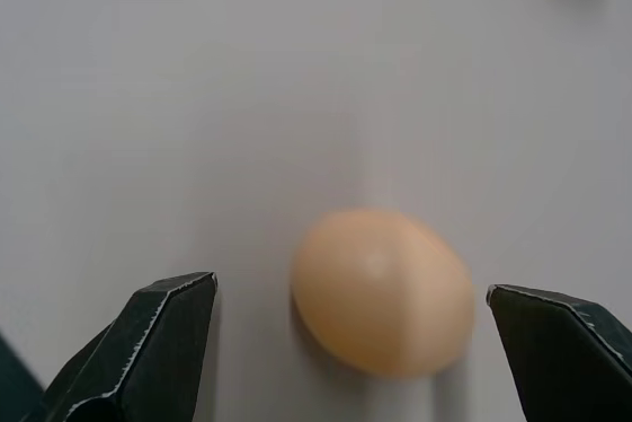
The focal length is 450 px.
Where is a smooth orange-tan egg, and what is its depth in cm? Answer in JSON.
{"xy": [384, 291], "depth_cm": 10.0}
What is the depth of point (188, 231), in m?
0.113
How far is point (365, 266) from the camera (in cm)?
10.2
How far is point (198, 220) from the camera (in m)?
0.115
